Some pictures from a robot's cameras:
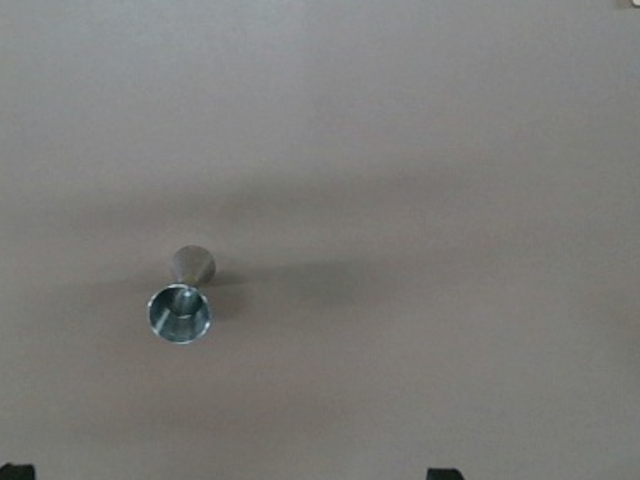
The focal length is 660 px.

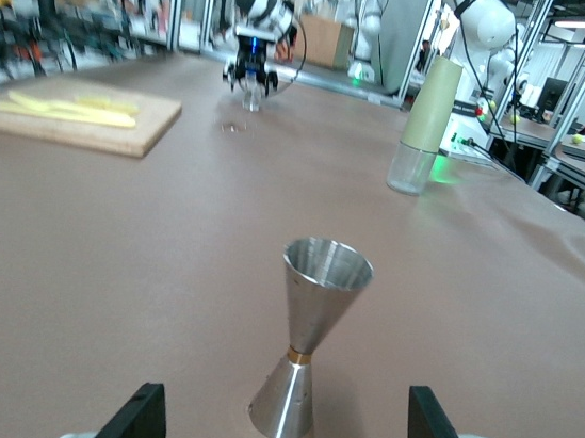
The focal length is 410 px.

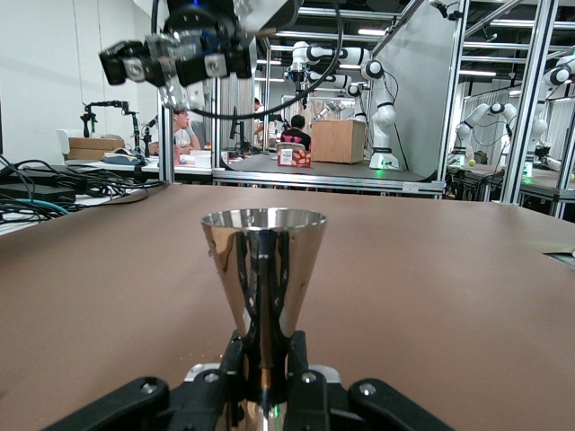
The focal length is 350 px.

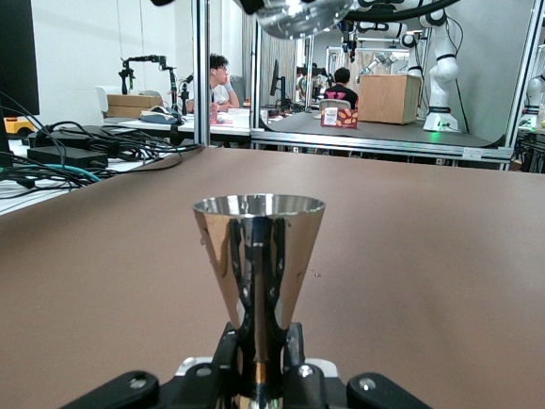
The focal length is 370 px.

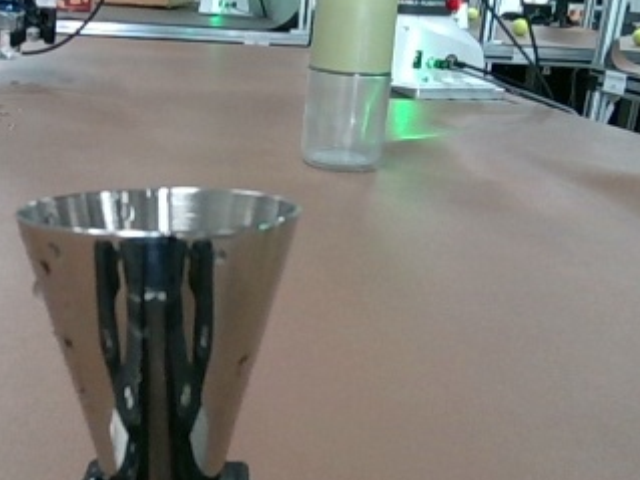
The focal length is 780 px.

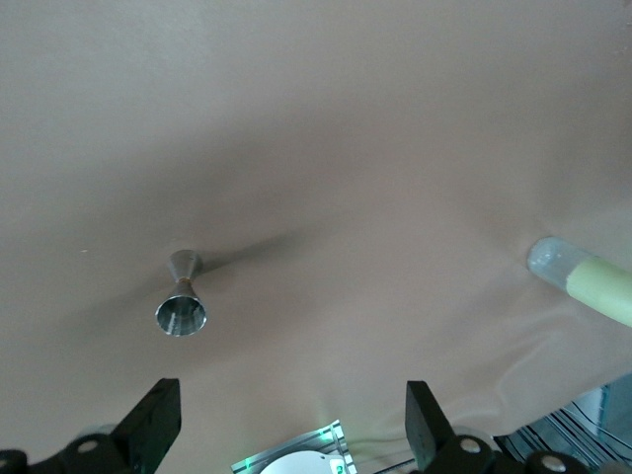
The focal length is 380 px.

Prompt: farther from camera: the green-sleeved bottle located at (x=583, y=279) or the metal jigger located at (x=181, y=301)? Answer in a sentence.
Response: Of the green-sleeved bottle located at (x=583, y=279) and the metal jigger located at (x=181, y=301), the one farther from the camera is the green-sleeved bottle.

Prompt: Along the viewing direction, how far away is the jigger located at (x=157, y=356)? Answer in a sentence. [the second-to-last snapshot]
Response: Seen from the camera, the jigger located at (x=157, y=356) lies at a depth of 4.3 inches.

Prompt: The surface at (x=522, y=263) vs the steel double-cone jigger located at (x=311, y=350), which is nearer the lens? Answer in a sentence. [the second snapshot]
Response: Comparing the surface at (x=522, y=263) and the steel double-cone jigger located at (x=311, y=350), the smaller distance from the camera belongs to the steel double-cone jigger located at (x=311, y=350).

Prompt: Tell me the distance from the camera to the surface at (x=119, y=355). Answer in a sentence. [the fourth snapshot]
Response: The distance between the camera and the surface at (x=119, y=355) comes out to 10.5 inches.

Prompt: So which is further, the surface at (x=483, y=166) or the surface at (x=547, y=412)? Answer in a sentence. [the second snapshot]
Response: Out of the surface at (x=483, y=166) and the surface at (x=547, y=412), the one further from the camera is the surface at (x=483, y=166).

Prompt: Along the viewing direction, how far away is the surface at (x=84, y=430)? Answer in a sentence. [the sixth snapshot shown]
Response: From the lens, the surface at (x=84, y=430) is about 20.8 inches away.

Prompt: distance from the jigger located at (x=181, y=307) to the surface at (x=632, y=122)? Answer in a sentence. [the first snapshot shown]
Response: The actual distance between the jigger located at (x=181, y=307) and the surface at (x=632, y=122) is close to 17.0 inches.

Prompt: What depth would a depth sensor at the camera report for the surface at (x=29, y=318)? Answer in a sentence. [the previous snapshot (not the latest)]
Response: The range from the camera to the surface at (x=29, y=318) is 13.5 inches.

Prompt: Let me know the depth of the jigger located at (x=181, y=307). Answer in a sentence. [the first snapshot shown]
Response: From the lens, the jigger located at (x=181, y=307) is about 20.2 inches away.

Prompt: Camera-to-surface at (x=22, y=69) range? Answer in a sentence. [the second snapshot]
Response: Looking through the camera, the surface at (x=22, y=69) is about 35.9 inches away.

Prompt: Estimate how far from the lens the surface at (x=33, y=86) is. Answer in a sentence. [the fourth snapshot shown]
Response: The distance between the lens and the surface at (x=33, y=86) is 37.6 inches.

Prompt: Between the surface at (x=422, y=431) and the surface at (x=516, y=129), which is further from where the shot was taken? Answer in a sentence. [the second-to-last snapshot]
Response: Between the surface at (x=516, y=129) and the surface at (x=422, y=431), the object deeper in the scene is the surface at (x=516, y=129).

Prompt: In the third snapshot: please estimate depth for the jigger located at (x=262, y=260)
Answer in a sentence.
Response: The scene depth at the jigger located at (x=262, y=260) is 4.3 inches.

